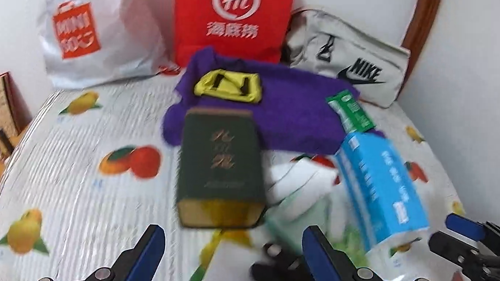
Quick one: the blue tissue pack at [383, 186] or the yellow pouch at [227, 86], which is farther out from the camera? Format: JSON
Answer:
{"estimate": "yellow pouch"}
The dark green box at [219, 168] — how wide is it in reality, in mm? Format: JSON
Answer:
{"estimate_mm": 76}
Identify whichever of the purple fuzzy cloth at [285, 106] and the black clip at [274, 270] lies farther from the camera. Format: JSON
Answer:
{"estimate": "purple fuzzy cloth"}
How much is the distance from the fruit-print bedcover at [66, 172] to the grey Nike bag at [354, 63], in mm? Format: JSON
Answer:
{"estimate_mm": 568}
How much length does the dark green box at [219, 168] have, in mm? Format: JSON
Answer:
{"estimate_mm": 130}
